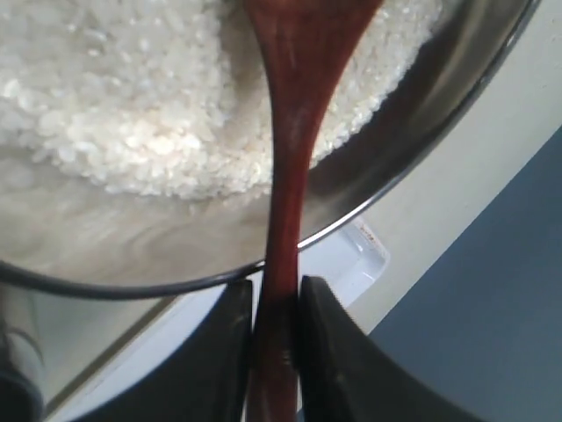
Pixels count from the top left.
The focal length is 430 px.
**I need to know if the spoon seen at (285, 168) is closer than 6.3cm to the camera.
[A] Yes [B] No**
B

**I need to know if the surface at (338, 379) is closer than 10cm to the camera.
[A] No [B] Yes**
B

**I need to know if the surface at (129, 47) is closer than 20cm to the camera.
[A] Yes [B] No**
A

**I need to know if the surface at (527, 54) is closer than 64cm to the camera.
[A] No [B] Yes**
B

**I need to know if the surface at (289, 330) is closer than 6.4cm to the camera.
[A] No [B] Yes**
A

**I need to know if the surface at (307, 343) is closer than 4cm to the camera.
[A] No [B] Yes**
A

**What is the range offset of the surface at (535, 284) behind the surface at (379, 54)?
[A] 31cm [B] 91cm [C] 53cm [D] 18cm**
A

